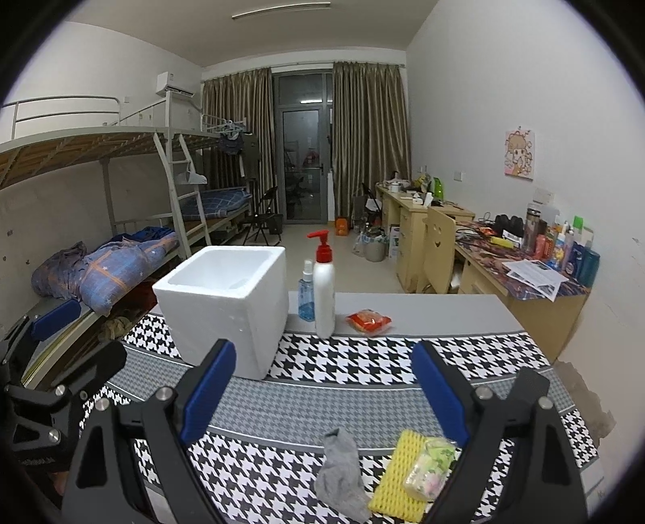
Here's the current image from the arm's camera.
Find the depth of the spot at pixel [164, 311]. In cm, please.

Approximately 32.8 cm.

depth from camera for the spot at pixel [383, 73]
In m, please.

Approximately 2.797 m.

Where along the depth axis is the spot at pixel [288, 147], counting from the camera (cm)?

Approximately 359.5 cm.

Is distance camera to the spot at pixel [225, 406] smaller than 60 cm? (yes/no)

Yes.

